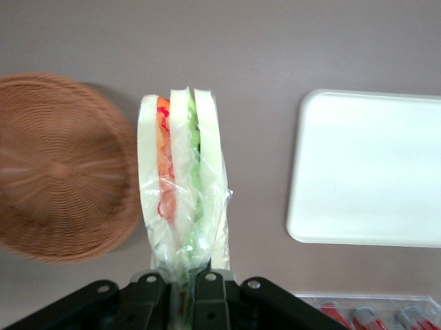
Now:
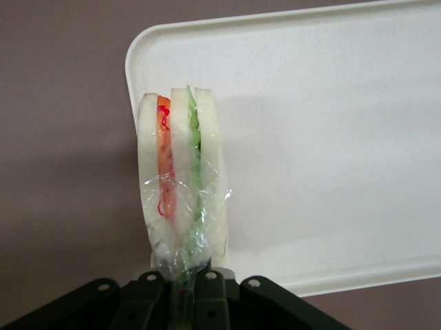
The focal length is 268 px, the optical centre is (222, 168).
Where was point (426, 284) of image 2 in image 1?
[427, 253]
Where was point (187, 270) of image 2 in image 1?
moved
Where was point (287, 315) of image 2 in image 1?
on the gripper
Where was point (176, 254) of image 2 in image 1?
moved
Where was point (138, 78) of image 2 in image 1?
[308, 112]
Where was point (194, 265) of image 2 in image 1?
moved
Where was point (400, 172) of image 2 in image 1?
[428, 187]
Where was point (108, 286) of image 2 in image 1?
on the gripper
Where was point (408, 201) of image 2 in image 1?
[428, 204]
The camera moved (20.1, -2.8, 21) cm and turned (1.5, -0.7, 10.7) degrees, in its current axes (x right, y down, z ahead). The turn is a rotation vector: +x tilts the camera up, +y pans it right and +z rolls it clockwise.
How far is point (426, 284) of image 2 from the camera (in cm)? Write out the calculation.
In image 1: (427, 253)
Lens distortion: small
Corrected for the turn = (427, 253) rotated by (-1.5, 0.7, -10.7) degrees = (447, 221)
Parallax in y = 221 - 284 = -63 px
Pixels from centre = 221 - 168 = 53 px
Depth = (focal length * move down - pixels from centre * move ahead) / parallax = (268 * (-2.8) - 53 * 21) / (-63) = (-750.4 - 1113) / (-63) = -1863.4 / (-63) = 29.6 cm
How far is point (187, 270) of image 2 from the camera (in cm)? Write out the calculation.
In image 1: it moved, so can't triangulate
Depth ≈ 12.3 cm
